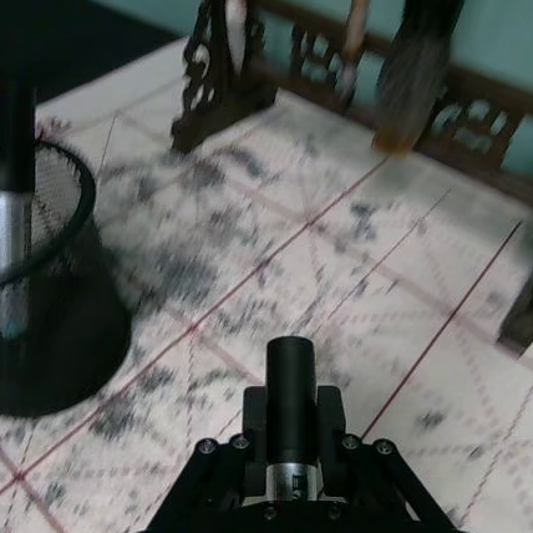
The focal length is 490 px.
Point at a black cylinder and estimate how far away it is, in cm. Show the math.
Location: (292, 442)
Edge pixels: (292, 336), (292, 461)
Span in pixels = 461 - 336 = 125 px
Real span ≈ 3.8 cm
Depth = focal length * real span / span in pixels = 490 * 3.8 / 125 = 14.9 cm
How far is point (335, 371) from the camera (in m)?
0.241
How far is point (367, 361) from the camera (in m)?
0.244
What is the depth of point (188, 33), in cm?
49.0
